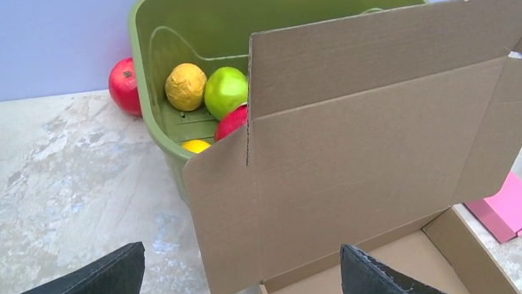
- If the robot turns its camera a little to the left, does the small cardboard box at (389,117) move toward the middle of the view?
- no
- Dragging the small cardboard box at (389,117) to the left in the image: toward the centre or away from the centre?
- toward the centre
